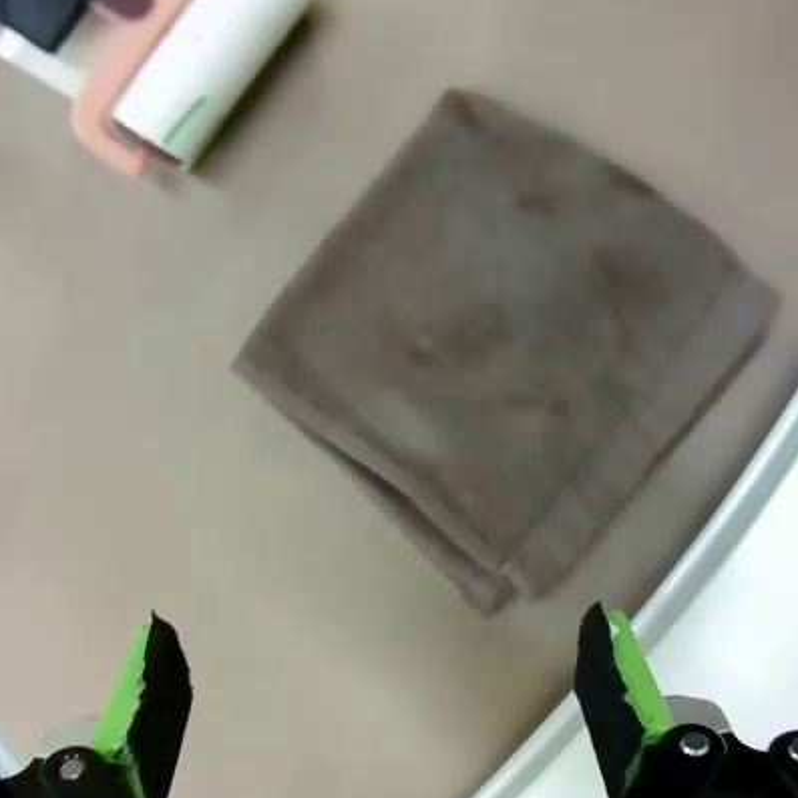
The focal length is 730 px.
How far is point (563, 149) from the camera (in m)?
0.280
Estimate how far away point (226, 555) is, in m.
0.362
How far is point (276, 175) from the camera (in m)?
0.358
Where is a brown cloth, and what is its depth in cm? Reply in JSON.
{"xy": [513, 390], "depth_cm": 28.4}
